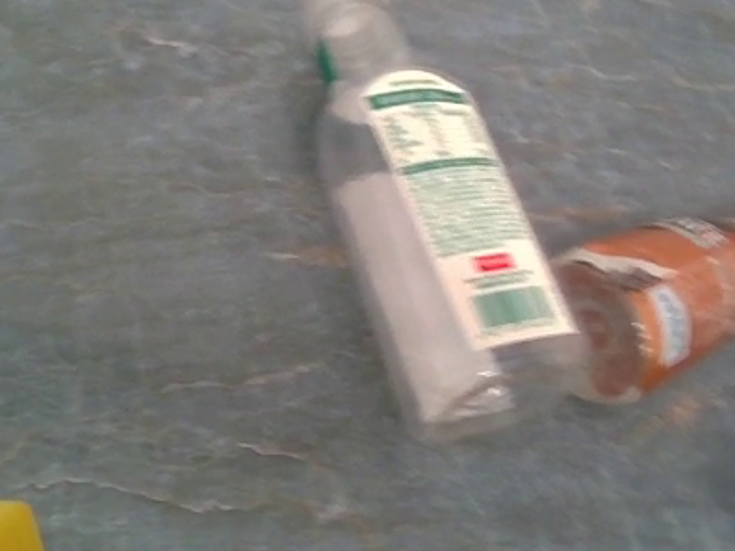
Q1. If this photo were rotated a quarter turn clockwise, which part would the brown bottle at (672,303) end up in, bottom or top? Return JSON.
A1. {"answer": "bottom"}

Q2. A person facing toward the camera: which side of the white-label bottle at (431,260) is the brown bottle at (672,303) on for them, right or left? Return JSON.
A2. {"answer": "left"}

